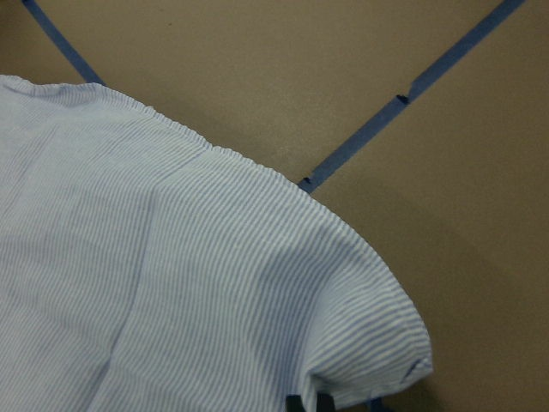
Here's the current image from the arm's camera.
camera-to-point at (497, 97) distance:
21.6 centimeters.
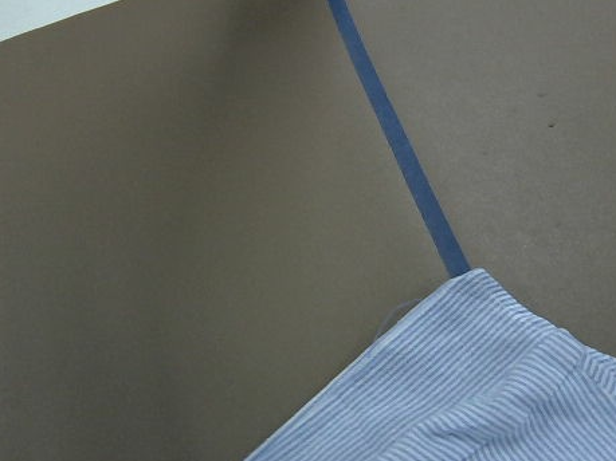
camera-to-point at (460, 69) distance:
33.9 centimeters.
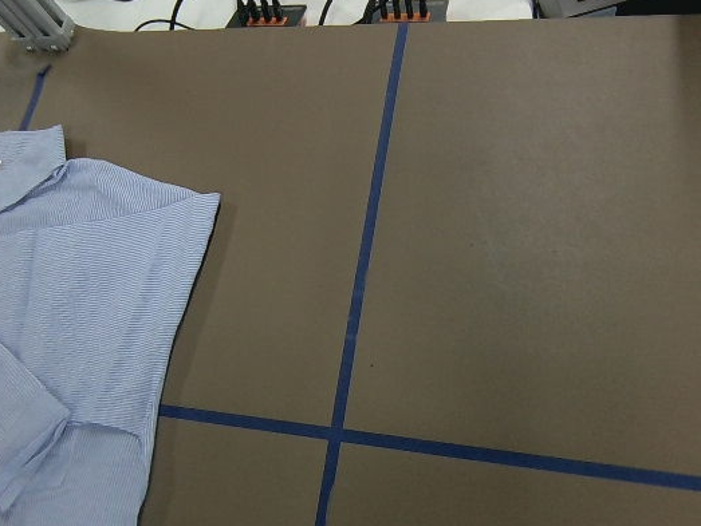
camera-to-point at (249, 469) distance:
48.4 centimeters.
